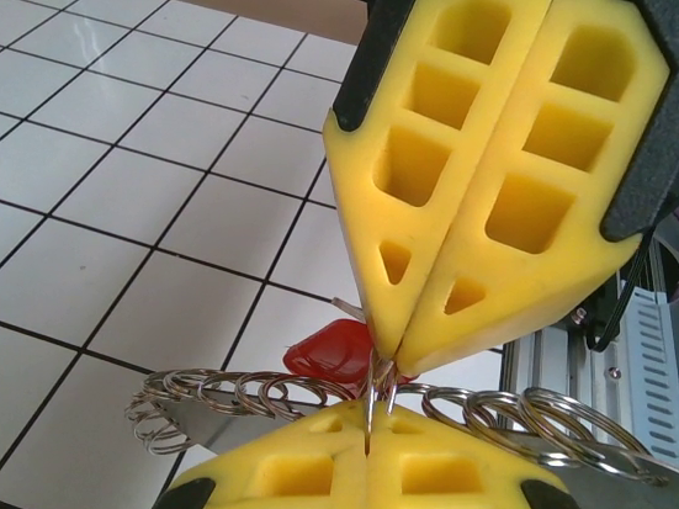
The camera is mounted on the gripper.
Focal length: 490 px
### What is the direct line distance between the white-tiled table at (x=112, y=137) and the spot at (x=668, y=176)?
Around 51.7 cm.

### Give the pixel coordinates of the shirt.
I can't spot any shirt.

